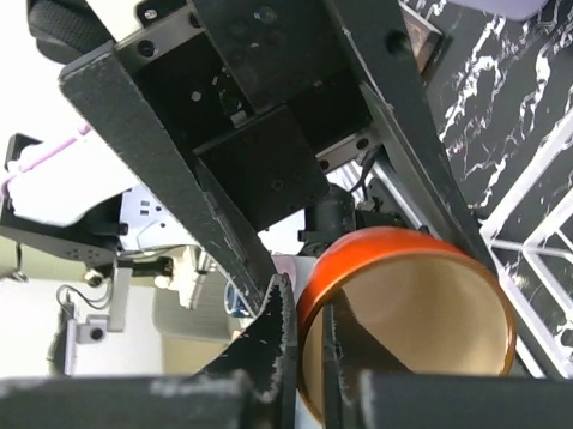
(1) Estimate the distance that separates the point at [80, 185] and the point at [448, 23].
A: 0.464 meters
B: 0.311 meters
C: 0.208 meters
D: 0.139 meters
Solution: A
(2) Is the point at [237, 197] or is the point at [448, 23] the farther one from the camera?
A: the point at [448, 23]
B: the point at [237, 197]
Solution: A
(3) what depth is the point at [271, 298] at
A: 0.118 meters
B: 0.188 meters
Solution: A
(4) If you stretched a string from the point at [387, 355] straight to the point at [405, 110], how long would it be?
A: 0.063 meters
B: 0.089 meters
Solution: B
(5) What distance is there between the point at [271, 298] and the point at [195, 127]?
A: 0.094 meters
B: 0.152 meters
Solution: A
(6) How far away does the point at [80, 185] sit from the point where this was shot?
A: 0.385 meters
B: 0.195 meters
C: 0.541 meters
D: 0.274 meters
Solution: A
